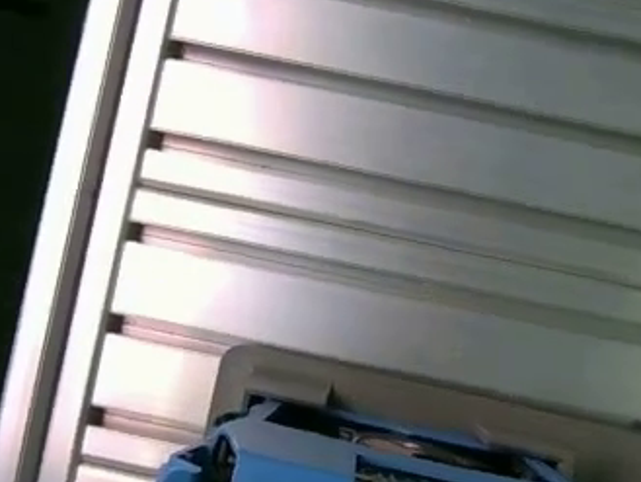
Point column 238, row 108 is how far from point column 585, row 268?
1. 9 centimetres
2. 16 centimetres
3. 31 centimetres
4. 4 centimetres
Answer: 2
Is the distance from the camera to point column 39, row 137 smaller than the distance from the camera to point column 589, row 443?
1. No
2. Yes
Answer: 1
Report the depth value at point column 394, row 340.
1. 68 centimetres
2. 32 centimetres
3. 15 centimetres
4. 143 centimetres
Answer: 2
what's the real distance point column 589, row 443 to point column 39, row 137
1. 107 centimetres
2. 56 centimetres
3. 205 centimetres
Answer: 1
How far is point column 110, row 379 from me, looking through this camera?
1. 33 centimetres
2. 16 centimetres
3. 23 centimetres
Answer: 1
